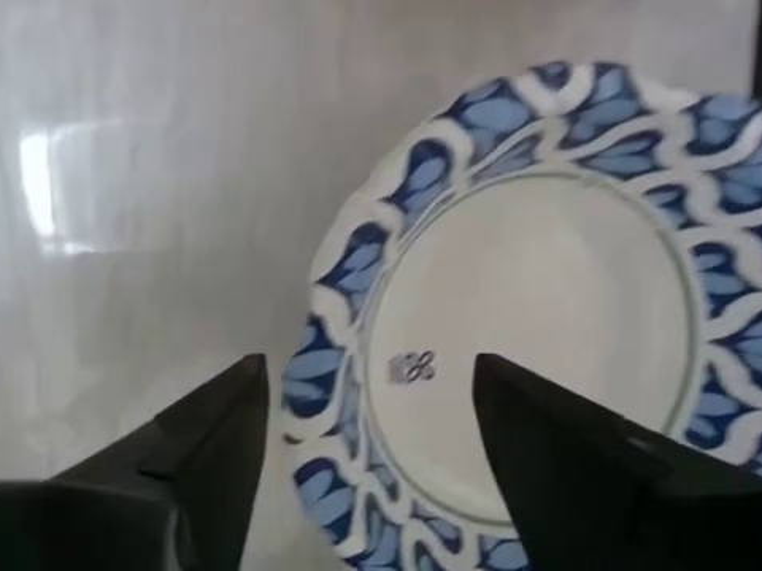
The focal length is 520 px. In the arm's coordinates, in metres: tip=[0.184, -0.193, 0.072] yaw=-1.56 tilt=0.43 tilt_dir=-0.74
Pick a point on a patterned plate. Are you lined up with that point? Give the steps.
Patterned plate: at (558, 302)
Going straight down, the gripper lands at: (353, 371)
Gap right in the picture ~ 0.089 m
Gap up in the picture ~ 0.013 m
Picture right, in the arm's axes = (cos(yaw), sin(yaw)) = (cos(-1.56), sin(-1.56)) = (0.011, -1.000)
Picture up, in the arm's axes = (-sin(yaw), cos(yaw)) = (1.000, 0.011)
Move = gap right * picture right + gap up * picture up = 0.089 * (0.011, -1.000) + 0.013 * (1.000, 0.011) = (0.014, -0.089) m
Target = tip + move = (0.184, -0.193) + (0.014, -0.089) = (0.198, -0.282) m
Distance to move = sqrt(0.014**2 + (-0.089)**2) = 0.090 m
Lined up (within 0.02 m)? 0.090 >= 0.02, so no
